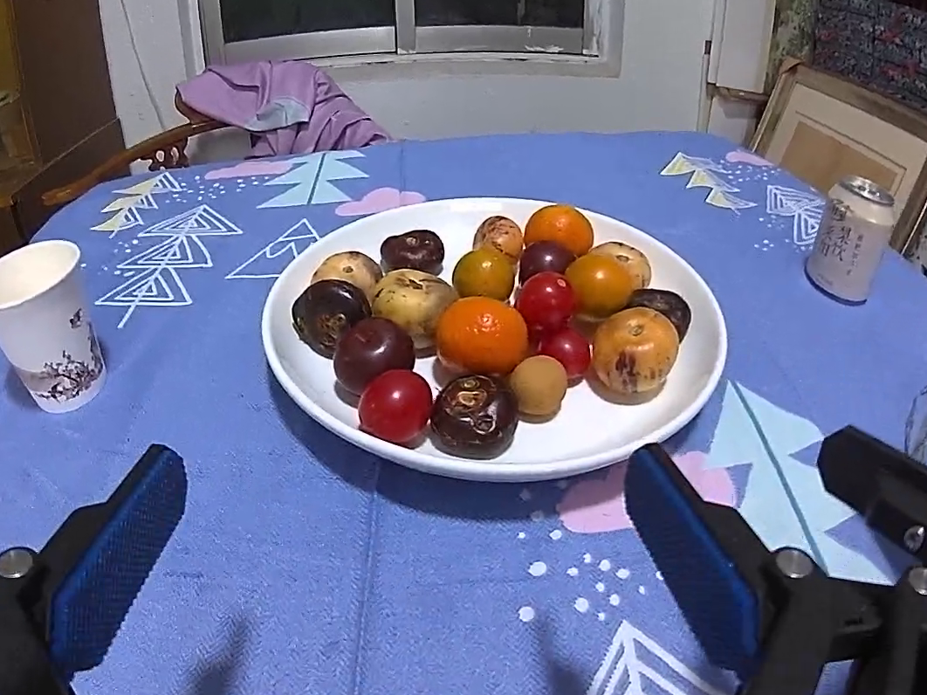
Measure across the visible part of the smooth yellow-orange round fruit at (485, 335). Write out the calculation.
True span ≈ 4.4 cm
Edge pixels: (437, 330), (528, 340)
Span in pixels = √((528 - 437)² + (340 - 330)²) = 92 px
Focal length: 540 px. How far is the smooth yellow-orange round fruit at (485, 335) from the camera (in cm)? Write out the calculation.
Depth = focal length × true span / span in pixels = 540 × 4.4 / 92 = 25.8 cm
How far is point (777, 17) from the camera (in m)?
1.148
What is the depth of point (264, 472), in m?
0.237
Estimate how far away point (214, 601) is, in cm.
18.0
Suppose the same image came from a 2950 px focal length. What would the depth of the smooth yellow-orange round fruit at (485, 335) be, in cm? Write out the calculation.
Depth = focal length × true span / span in pixels = 2950 × 4.4 / 92 = 141.1 cm
